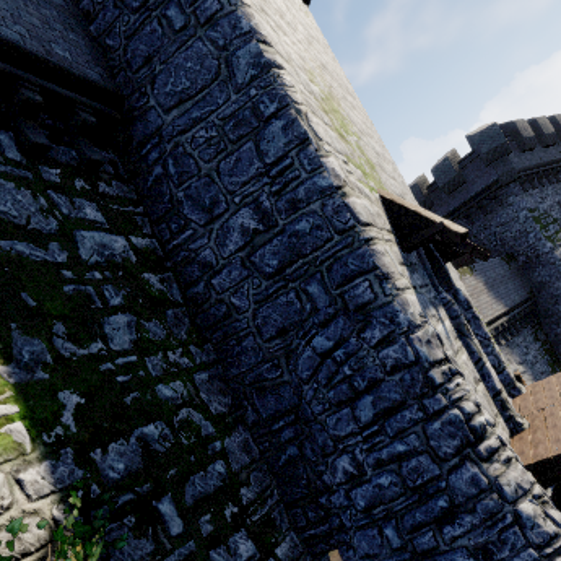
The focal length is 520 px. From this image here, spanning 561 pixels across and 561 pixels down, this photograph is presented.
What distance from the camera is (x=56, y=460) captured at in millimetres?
4828

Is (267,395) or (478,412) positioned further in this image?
(267,395)

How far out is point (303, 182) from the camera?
7600mm

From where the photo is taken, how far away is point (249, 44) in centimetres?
805

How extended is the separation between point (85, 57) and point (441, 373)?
7299mm

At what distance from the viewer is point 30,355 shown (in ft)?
17.2

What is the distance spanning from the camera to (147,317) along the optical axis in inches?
283

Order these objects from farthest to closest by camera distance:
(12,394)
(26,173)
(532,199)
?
(532,199), (26,173), (12,394)

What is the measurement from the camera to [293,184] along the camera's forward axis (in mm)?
7661

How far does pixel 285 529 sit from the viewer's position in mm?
7314

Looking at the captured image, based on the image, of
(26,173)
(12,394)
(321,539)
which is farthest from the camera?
(321,539)

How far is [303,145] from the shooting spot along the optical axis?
7.69m

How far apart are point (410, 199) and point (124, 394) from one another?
11175 mm

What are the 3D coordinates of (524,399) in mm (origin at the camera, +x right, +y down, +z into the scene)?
(5394, 2674, 11560)

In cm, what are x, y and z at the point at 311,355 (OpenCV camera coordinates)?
(43, 109, 735)

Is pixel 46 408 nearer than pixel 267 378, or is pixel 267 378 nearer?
pixel 46 408

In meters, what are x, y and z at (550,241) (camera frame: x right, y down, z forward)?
(14.50, -1.97, 28.88)

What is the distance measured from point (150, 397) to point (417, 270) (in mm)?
5251

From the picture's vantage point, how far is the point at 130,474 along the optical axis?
5.50m

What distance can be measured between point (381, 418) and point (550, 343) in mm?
25774

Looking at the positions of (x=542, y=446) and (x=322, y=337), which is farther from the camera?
(x=542, y=446)

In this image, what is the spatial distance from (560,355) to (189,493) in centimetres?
2769

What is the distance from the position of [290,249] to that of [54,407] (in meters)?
3.92
